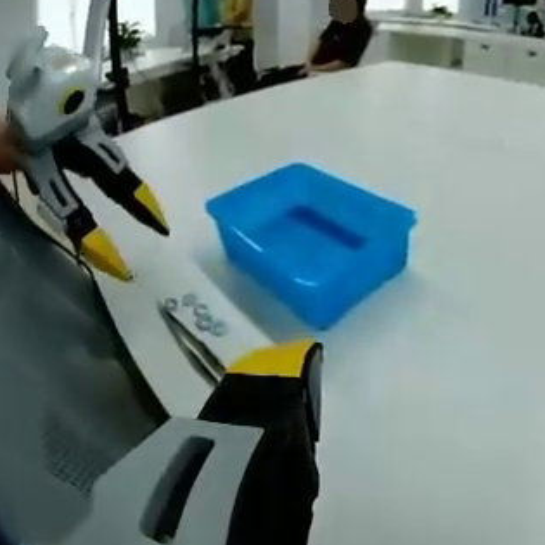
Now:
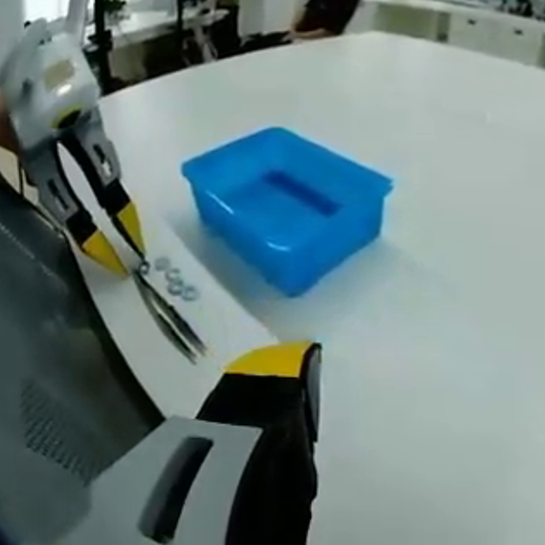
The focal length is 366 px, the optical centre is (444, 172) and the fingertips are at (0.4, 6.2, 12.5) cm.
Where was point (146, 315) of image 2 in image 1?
[176, 349]
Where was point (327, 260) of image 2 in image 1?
[355, 293]
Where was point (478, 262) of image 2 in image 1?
[503, 288]
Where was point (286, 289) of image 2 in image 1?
[315, 323]
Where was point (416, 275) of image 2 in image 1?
[439, 305]
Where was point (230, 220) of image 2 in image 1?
[257, 257]
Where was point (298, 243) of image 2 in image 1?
[325, 277]
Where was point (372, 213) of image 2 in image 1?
[398, 245]
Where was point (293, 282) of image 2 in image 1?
[321, 316]
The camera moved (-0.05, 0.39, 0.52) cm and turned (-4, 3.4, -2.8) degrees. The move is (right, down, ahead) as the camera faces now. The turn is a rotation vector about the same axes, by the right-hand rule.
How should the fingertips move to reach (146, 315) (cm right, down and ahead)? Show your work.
Match in image 1: (176, 349)
Lens distortion: too large to triangulate
Depth by eye ≈ 18.6 cm
Right of the camera ≈ -21.8 cm
Down from the camera ≈ 10.5 cm
Offset = (right, down, depth) - fingertips = (-21.8, 10.5, 18.6) - (0.4, 6.2, 12.5) = (-22.2, 4.3, 6.1) cm
Is that point where the fingertips would close? no
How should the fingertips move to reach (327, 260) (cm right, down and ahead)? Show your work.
Match in image 1: (355, 293)
Lens distortion: small
Without the rotation = (355, 293) rotated by (4, -3.4, 2.8) degrees = (328, 262)
Disparity in y = 262 - 260 = 2 px, too small to triangulate
Depth by eye ≈ 25.7 cm
Right of the camera ≈ -8.7 cm
Down from the camera ≈ 6.6 cm
Offset = (right, down, depth) - fingertips = (-8.7, 6.6, 25.7) - (0.4, 6.2, 12.5) = (-9.1, 0.4, 13.2) cm
Is that point where the fingertips would close? no
